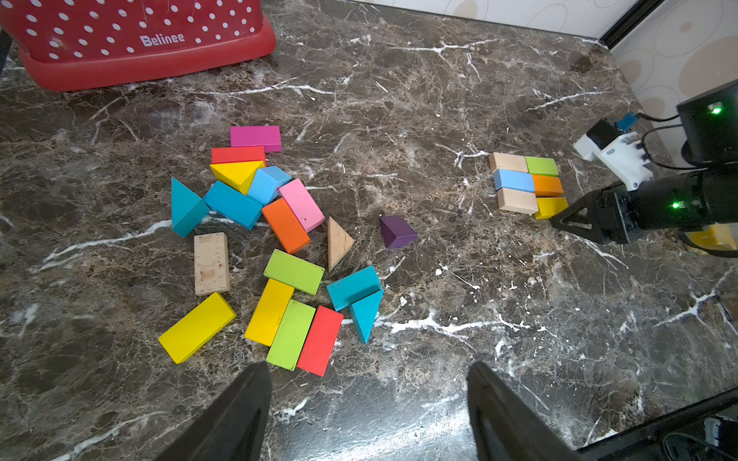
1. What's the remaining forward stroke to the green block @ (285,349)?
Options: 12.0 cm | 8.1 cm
12.0 cm
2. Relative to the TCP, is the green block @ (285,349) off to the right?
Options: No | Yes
No
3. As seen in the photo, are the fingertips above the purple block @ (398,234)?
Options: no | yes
no
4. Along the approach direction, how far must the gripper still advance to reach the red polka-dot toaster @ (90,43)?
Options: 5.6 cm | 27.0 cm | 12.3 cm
27.0 cm
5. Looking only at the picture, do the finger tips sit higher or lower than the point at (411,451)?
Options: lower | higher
higher
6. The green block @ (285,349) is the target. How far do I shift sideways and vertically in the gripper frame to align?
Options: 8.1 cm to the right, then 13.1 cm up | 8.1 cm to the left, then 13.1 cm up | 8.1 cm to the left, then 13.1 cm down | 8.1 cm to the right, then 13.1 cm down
8.1 cm to the left, then 13.1 cm down
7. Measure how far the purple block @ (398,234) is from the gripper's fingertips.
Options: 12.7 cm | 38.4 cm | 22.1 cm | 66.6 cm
22.1 cm
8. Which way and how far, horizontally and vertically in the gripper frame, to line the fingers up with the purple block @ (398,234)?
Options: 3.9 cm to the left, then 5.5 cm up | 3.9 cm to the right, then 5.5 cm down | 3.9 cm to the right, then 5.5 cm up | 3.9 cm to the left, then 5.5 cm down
3.9 cm to the right, then 5.5 cm down
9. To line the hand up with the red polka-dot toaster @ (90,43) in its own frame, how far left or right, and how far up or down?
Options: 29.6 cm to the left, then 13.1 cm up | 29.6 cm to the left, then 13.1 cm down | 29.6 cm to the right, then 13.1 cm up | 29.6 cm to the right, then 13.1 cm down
29.6 cm to the left, then 13.1 cm up
